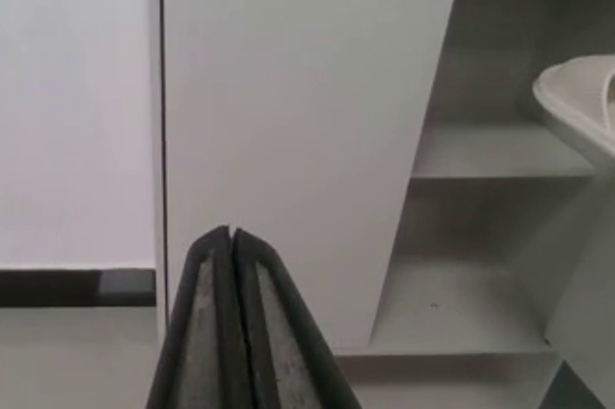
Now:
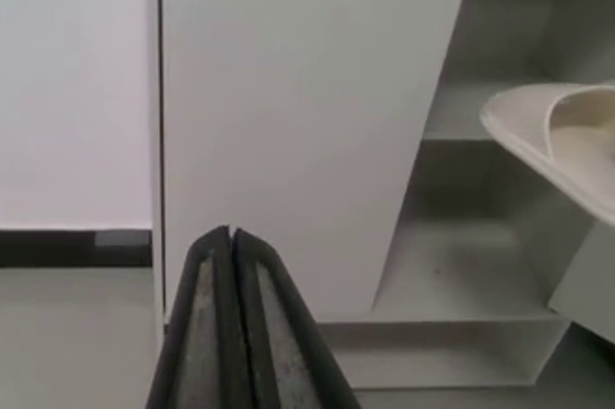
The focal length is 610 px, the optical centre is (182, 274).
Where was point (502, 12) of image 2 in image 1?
[485, 59]
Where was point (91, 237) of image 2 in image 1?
[97, 276]
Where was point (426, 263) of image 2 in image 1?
[422, 297]
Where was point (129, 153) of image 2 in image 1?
[133, 194]
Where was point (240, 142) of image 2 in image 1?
[238, 179]
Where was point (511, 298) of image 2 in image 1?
[506, 331]
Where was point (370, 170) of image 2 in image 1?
[363, 205]
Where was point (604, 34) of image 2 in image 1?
hidden
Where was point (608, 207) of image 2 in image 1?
moved
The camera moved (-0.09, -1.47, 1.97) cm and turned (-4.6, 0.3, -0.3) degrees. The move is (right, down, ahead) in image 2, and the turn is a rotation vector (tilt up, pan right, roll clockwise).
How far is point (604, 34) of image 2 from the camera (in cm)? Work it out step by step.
Match in image 1: hidden, so can't triangulate
Depth ≈ 55.0 cm
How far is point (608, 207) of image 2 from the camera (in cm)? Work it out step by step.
Match in image 1: it moved, so can't triangulate
Depth ≈ 32.7 cm
